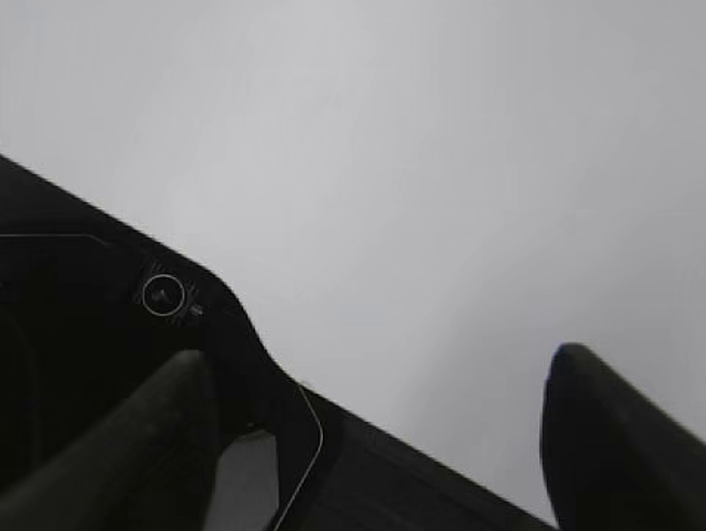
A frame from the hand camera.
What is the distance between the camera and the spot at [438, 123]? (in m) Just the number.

0.31

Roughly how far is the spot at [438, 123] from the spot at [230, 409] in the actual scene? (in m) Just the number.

0.64

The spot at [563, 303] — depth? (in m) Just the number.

0.31

